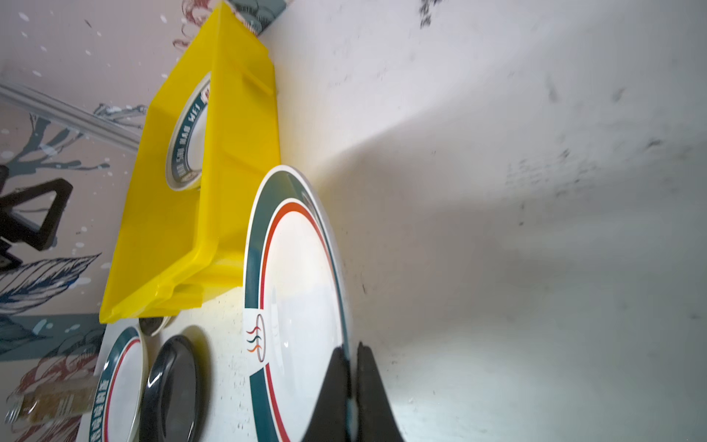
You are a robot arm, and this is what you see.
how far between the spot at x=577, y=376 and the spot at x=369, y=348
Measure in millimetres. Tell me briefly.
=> The 3D distance between the spot at x=577, y=376 and the spot at x=369, y=348 comes to 120 millimetres.
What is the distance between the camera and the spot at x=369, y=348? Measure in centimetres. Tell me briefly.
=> The spot at x=369, y=348 lies at roughly 8.8 centimetres from the camera.
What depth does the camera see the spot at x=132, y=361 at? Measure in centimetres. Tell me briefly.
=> From the lens, the spot at x=132, y=361 is about 43.8 centimetres away.
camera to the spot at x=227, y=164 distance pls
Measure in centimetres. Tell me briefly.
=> The spot at x=227, y=164 is at a depth of 23.9 centimetres.
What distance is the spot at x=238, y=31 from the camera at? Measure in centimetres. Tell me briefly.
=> The range from the camera to the spot at x=238, y=31 is 34.6 centimetres.
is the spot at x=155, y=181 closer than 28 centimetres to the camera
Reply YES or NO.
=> NO
